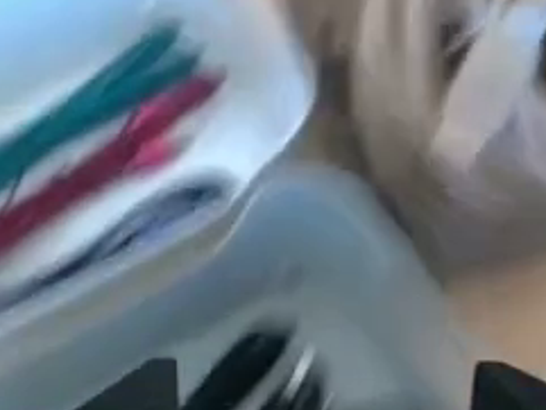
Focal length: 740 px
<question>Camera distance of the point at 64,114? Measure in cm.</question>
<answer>34.1 cm</answer>
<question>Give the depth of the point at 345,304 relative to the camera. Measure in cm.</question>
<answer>28.0 cm</answer>
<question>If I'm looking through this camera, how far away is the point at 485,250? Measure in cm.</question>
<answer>29.9 cm</answer>
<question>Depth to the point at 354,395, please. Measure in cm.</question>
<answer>27.8 cm</answer>
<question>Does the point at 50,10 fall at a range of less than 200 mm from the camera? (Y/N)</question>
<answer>N</answer>
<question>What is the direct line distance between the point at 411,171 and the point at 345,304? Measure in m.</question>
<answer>0.058 m</answer>
